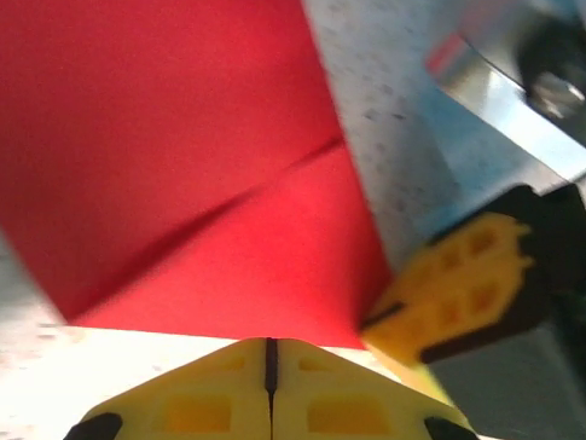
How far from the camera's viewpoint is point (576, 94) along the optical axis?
0.074 meters

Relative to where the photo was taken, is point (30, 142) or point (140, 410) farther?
point (30, 142)

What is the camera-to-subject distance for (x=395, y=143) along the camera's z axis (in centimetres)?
15.8

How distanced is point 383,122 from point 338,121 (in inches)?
0.69

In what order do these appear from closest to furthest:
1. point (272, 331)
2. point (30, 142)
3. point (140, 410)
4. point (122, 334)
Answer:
point (140, 410) → point (30, 142) → point (122, 334) → point (272, 331)

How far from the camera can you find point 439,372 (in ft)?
0.416

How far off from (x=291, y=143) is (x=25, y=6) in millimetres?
75

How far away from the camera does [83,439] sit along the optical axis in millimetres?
56

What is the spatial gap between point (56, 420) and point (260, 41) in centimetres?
11.4

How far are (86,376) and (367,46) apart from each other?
4.89 inches

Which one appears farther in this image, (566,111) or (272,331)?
(272,331)

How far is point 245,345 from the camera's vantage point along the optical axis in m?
0.086

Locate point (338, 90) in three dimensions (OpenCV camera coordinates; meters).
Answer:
(0.014, -0.040, 0.142)

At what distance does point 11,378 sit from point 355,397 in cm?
9.0

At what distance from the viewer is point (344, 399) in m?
0.071

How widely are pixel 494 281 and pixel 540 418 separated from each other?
0.119 feet

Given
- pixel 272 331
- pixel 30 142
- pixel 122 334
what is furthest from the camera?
pixel 272 331

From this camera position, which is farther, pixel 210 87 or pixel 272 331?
pixel 272 331

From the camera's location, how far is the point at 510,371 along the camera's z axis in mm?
117

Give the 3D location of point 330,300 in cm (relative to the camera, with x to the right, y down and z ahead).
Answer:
(1.2, 2.6, 15.7)

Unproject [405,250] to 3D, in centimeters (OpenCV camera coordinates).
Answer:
(4.0, 1.1, 17.0)

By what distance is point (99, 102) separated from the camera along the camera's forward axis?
0.359 ft

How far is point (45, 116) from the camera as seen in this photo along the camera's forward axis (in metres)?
0.104
